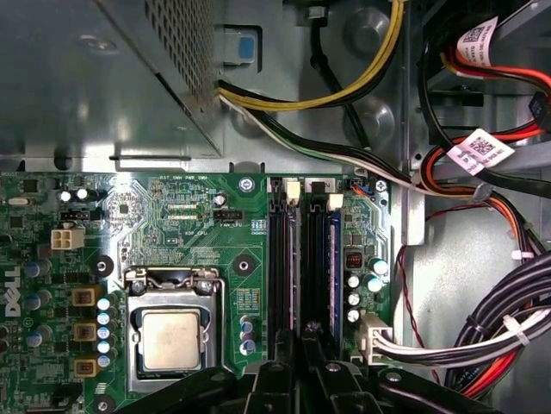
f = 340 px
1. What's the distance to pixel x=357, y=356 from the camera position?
0.175 metres
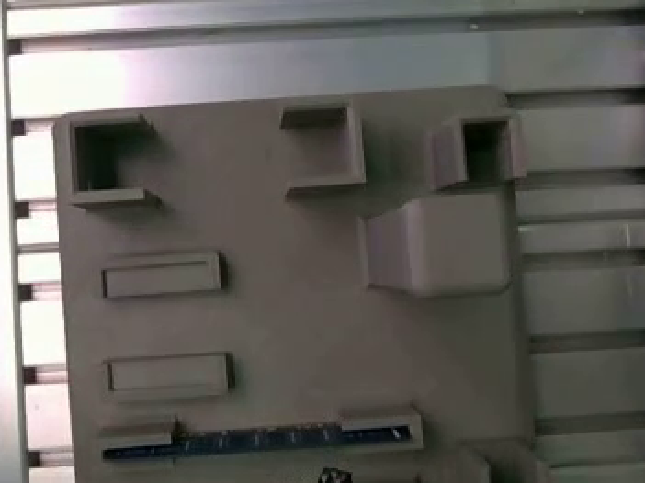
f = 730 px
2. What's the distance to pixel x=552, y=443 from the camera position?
0.362 metres
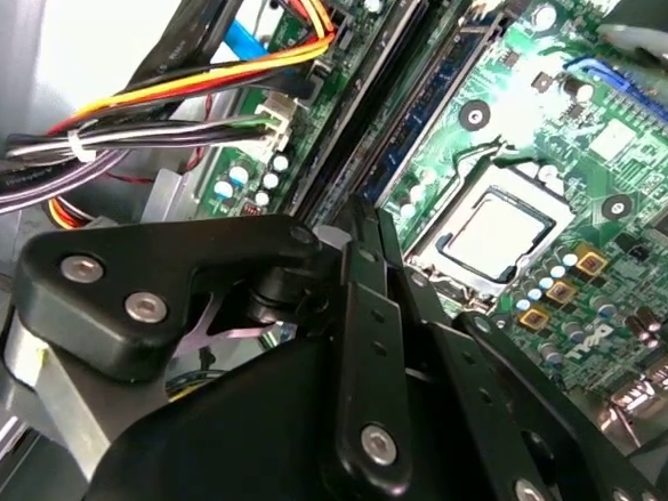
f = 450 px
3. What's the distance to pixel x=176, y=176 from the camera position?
0.201 metres
